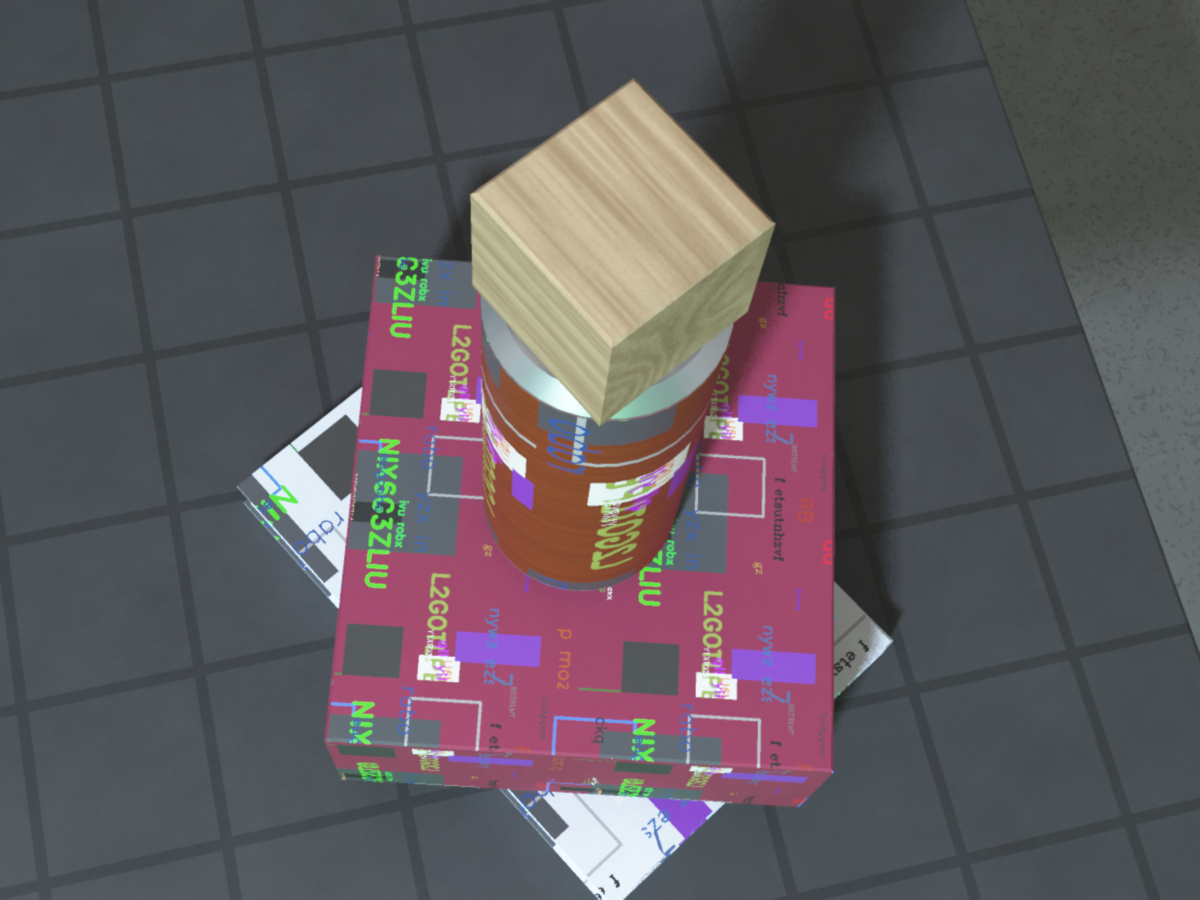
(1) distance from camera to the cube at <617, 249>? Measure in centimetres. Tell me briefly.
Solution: Roughly 32.1 centimeters.
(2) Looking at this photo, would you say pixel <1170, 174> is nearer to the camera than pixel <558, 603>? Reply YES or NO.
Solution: NO.
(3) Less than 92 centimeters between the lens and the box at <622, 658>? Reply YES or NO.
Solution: YES.
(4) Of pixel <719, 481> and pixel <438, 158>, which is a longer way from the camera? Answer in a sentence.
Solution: My answer is pixel <438, 158>.
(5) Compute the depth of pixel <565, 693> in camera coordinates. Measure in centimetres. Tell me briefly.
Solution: Roughly 46.9 centimeters from the viewpoint.
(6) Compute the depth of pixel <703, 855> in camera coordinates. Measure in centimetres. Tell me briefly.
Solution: 52.9 centimeters.
